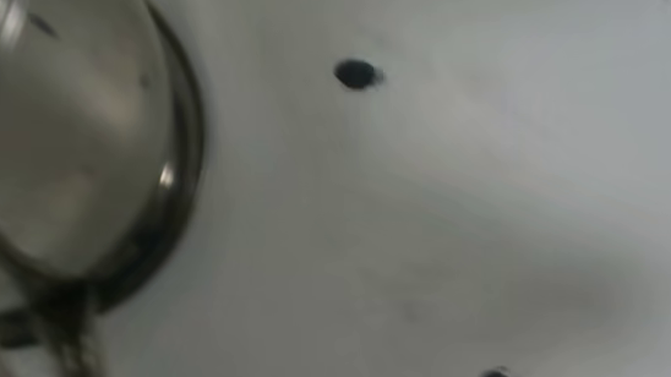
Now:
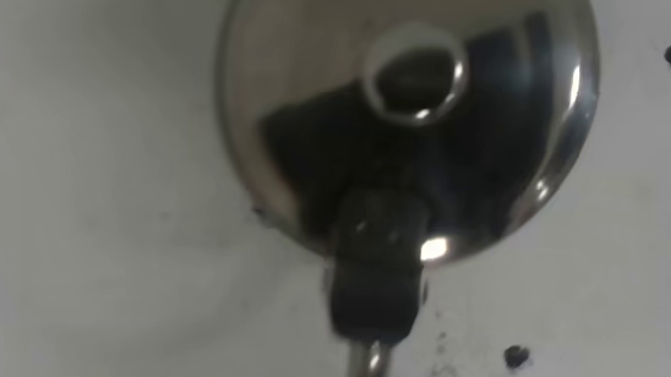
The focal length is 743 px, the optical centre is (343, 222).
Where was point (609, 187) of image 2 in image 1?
[274, 202]
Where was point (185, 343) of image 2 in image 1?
out of view
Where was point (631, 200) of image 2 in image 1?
[301, 216]
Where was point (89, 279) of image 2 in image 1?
out of view
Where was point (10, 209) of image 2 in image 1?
out of view
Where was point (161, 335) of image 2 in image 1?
out of view
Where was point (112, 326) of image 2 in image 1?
out of view
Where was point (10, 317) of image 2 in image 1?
out of view
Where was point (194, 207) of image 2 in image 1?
out of view
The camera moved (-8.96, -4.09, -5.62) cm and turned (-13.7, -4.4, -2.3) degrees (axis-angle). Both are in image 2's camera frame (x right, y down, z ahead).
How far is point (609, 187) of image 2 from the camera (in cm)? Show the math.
In image 1: (274, 202)
Lens distortion: small
With the camera's turn undone = (274, 202) rotated by (13.7, 4.4, 2.3) degrees = (335, 18)
Parallax in x = 335 - 609 = -274 px
Pixels from centre = 335 - 343 = -8 px
Depth = (focal length * move right - pixels from centre * move ahead) / parallax = (743 * (-8.96) - (-8) * (-5.62)) / (-274) = (-6657.28 - 44.96) / (-274) = -6702.24 / (-274) = 24.5 cm
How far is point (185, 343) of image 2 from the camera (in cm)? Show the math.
In image 1: out of view, so can't triangulate
Depth: about 24.8 cm
